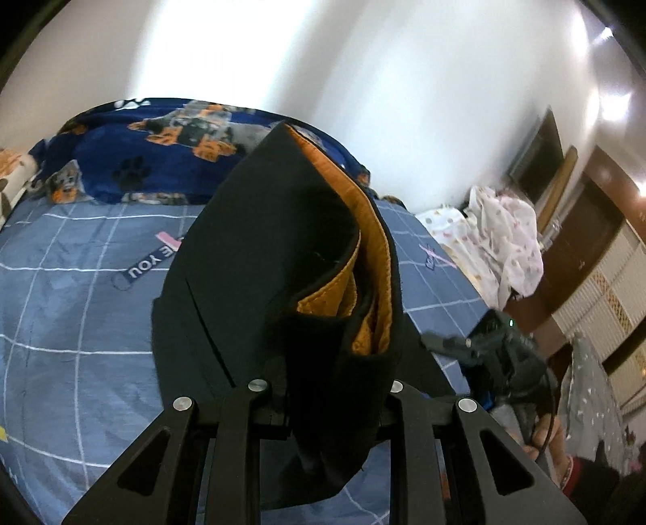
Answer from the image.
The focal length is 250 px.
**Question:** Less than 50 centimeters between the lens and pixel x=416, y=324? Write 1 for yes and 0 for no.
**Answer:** 1

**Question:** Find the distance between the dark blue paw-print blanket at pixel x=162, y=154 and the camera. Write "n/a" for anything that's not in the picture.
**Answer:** Roughly 33.1 centimeters.

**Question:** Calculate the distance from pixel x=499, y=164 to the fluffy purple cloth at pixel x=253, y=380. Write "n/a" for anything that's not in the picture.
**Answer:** n/a

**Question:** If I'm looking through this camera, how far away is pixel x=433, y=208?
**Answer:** Roughly 105.4 centimeters.

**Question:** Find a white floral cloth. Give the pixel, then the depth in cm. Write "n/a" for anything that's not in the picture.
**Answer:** x=505, y=238, 86.8 centimeters

